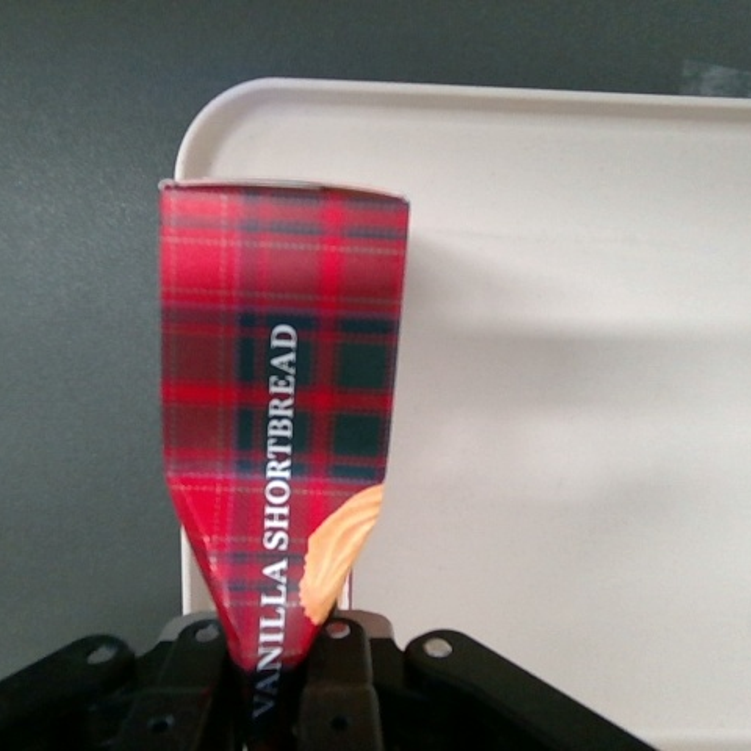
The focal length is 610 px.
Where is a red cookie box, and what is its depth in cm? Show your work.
Position in the image: (283, 393)
Edges: (271, 708), (284, 187)
Size in the image = √((284 − 271)² + (708 − 187)²) = 521 px
True size ≈ 9.7 cm
Depth = focal length × true size / size in the image = 610 × 9.7 / 521 = 11.4 cm
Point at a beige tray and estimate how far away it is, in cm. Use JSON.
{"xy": [603, 393], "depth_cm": 24.1}
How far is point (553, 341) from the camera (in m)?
0.237
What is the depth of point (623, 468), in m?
0.247
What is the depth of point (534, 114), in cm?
22.2
